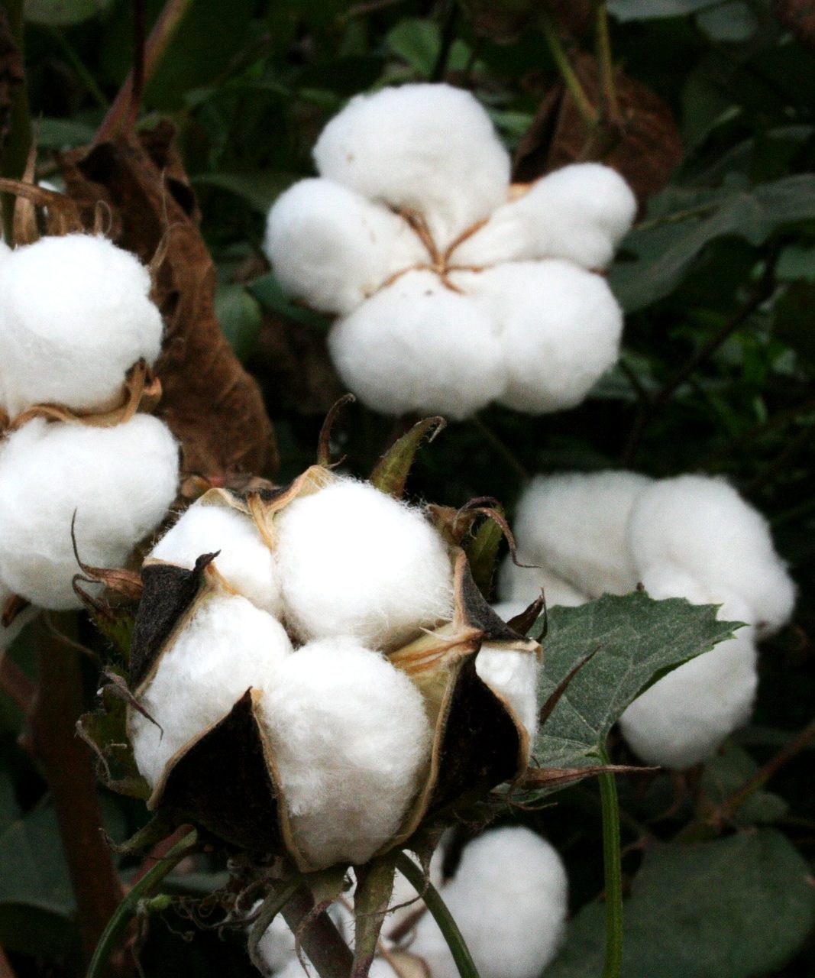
Tell me the distance from the viewpoint to the curled dry leaf near (181, 299). Use cm. Number only.
37.0
How big is the depth gap between the cluster of cotton bolls near (451, 260) and the white cotton lock near (344, 747), in cm? Number only.
17.6
Depth reading at the boll husk near (332, 690), in cm? Number only.
24.5
distance camera the surface at (802, 116)
Use cm. Number only.
51.9
Figure out whether the surface at (33, 416) or the surface at (75, 822) is nearer the camera.
surface at (33, 416)
Find the real distance, not the image one, between the surface at (485, 529) and the boll husk near (332, 690). Use cm. Number only.
3.6
I want to know how far the surface at (485, 529) is from the camera. Use cm. Number only.
26.6
